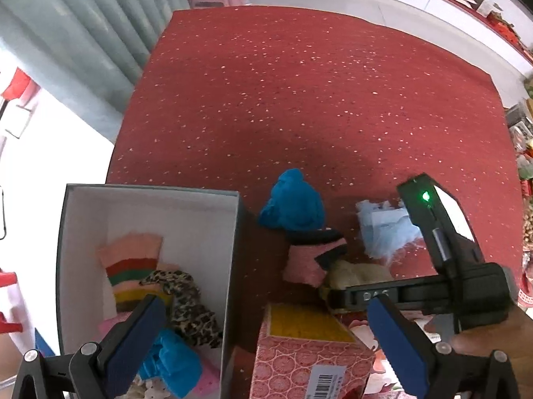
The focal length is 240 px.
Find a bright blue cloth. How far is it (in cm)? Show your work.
Position in the image: (294, 206)
Edge pixels: (290, 230), (294, 168)
Size in pixels = √((294 - 290)² + (230 - 168)²) = 62 px
Physical size ≈ 6.2 cm
Depth = focal length × physical size / size in pixels = 240 × 6.2 / 62 = 24.0 cm
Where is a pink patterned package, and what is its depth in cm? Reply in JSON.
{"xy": [307, 386], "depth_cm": 12.4}
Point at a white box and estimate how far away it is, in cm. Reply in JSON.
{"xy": [196, 223], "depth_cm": 28.4}
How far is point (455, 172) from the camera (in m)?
0.284
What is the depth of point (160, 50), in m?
0.319
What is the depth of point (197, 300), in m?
0.250
